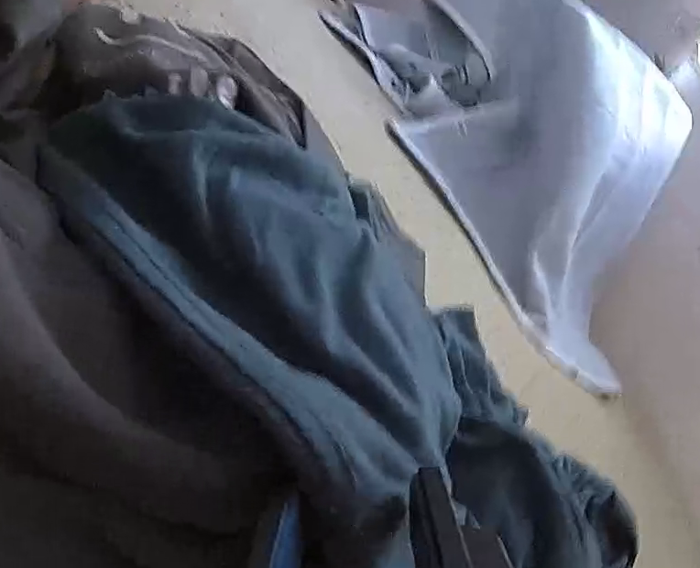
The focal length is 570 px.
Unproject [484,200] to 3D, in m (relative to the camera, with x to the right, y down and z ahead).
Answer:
(0.185, -0.118, 0.761)

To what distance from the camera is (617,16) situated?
1.009 m

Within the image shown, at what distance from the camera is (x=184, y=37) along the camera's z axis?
222mm

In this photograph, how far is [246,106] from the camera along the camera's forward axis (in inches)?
7.83

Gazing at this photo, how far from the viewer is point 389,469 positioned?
0.421 ft

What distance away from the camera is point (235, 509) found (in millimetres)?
114

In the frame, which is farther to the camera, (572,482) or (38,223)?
(572,482)

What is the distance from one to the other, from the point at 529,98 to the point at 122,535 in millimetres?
916

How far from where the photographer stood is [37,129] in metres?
0.174

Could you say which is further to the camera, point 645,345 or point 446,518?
point 645,345

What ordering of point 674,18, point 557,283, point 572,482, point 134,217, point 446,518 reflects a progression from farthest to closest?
point 674,18, point 557,283, point 572,482, point 134,217, point 446,518

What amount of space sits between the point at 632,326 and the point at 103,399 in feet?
3.840

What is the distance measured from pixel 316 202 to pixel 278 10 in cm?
52.6

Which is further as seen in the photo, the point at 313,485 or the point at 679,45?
the point at 679,45

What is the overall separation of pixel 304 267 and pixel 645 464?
2.828 feet

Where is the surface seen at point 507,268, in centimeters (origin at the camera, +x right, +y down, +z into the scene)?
(19.4, -2.1, 68.0)

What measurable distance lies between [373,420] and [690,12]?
1264mm

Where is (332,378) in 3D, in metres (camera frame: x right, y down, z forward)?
(-0.005, 0.026, 0.154)

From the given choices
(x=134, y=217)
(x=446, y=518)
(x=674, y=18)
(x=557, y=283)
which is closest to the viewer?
(x=446, y=518)

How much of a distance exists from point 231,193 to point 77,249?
52 millimetres

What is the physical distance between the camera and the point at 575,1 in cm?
89.0

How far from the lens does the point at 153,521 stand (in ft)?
0.378

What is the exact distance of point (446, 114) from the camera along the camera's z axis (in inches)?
32.12
